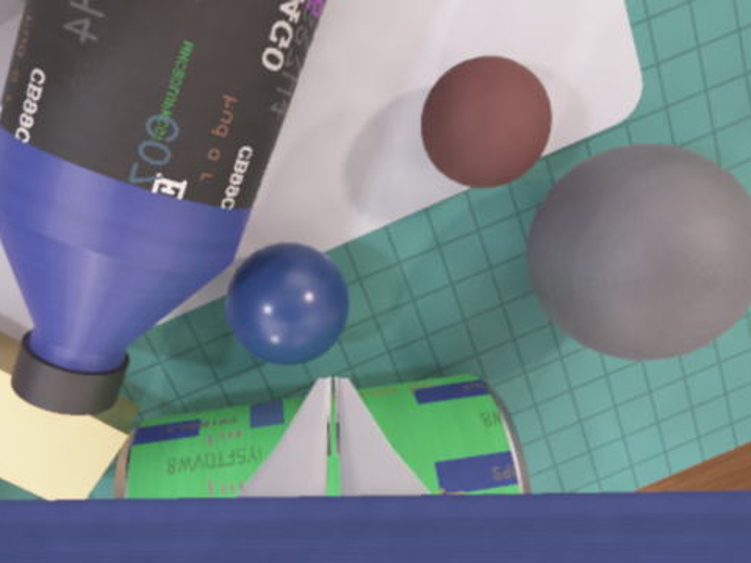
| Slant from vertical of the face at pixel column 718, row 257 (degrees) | 80 |
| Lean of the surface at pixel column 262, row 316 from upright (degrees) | 64 |
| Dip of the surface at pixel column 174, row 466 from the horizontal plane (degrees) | 61 |
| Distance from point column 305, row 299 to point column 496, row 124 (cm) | 7 |
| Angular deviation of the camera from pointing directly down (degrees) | 20 |
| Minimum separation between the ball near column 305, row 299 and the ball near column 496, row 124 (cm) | 4 |
